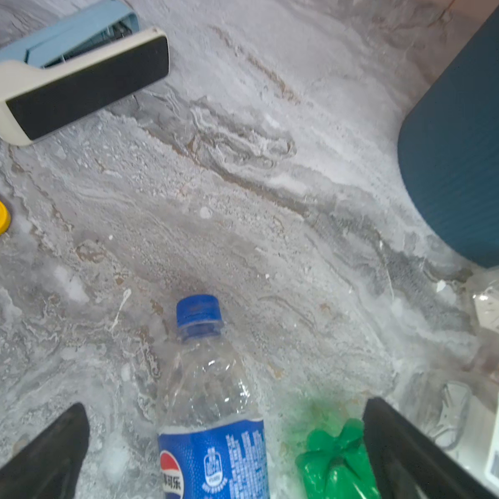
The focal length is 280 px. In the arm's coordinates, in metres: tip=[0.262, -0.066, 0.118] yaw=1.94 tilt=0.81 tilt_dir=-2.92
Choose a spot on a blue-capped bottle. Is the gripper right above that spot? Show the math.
Blue-capped bottle: at (213, 458)
Where the gripper would land: (204, 396)
Error right in the image: about 0.005 m
Error up in the image: about -0.028 m
Image right, in the arm's axes = (cos(yaw), sin(yaw)) = (cos(1.94), sin(1.94)) = (-0.361, 0.933)
Image up, in the arm's axes = (-sin(yaw), cos(yaw)) = (-0.933, -0.361)
Move = error right * image right + error up * image up = 0.005 * (-0.361, 0.933) + (-0.028) * (-0.933, -0.361) = (0.024, 0.015) m
Goal = tip + move = (0.262, -0.066) + (0.024, 0.015) = (0.286, -0.051) m
Distance to move = sqrt(0.024^2 + 0.015^2) = 0.028 m
Lined up (within 0.02 m)? 0.028 >= 0.02, so no
